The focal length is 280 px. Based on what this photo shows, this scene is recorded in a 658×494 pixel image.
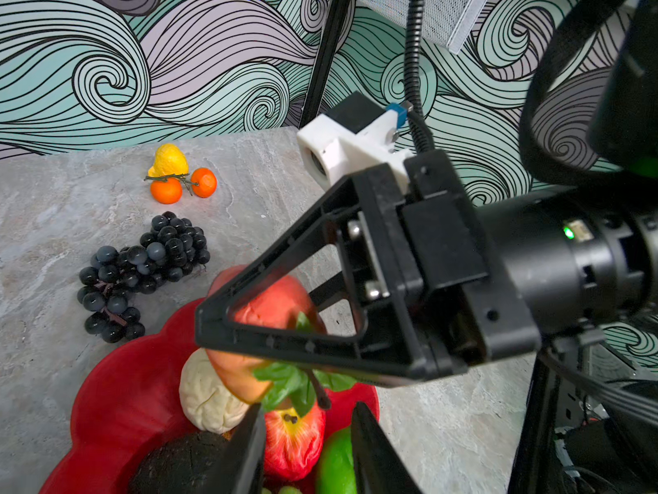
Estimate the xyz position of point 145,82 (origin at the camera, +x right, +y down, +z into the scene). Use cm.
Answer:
(-32.5, -27.1, 46.7)

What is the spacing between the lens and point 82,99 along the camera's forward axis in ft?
1.361

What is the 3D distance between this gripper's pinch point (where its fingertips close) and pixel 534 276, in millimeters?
85

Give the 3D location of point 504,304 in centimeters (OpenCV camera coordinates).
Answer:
(4.4, 1.4, 7.4)

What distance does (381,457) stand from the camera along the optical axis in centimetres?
6.8

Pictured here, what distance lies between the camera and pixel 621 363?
540mm

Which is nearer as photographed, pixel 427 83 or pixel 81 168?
pixel 81 168

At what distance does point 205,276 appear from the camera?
35.1cm

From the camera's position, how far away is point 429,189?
0.296ft

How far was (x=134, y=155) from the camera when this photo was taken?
459 mm

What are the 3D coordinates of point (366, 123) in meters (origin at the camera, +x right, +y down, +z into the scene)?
(0.019, -0.060, 0.148)

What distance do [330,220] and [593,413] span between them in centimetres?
53.3

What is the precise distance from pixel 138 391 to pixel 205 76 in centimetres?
54.5

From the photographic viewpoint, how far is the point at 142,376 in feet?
0.734

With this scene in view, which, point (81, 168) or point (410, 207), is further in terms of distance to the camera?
point (81, 168)

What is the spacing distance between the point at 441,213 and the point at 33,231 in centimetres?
44.8

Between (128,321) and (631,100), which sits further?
(128,321)

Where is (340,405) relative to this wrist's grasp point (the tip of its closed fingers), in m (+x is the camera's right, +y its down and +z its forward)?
(0.018, 0.097, 0.182)

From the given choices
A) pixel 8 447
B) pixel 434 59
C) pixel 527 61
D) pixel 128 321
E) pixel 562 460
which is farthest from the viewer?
pixel 434 59

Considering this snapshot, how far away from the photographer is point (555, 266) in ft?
0.315

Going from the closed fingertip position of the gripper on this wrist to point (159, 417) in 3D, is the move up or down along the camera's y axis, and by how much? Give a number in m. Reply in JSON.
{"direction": "down", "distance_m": 0.087}

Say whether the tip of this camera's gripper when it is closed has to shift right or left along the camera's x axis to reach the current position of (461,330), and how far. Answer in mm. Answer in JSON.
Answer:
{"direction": "right", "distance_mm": 45}

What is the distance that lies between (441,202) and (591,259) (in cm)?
5.3

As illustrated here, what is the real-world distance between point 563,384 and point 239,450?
533 mm

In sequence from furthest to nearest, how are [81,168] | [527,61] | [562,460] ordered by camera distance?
1. [527,61]
2. [81,168]
3. [562,460]

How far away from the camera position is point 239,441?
0.071 metres

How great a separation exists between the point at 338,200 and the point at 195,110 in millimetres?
598
